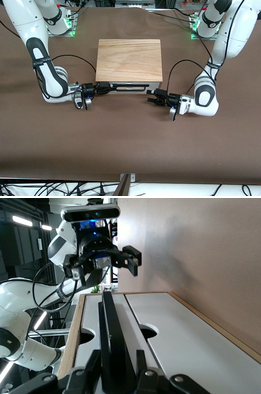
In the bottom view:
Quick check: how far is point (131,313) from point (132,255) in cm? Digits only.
14.2
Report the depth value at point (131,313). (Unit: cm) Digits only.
27.1
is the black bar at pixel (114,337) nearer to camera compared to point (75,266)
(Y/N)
Y
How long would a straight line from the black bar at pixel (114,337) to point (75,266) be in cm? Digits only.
26.2
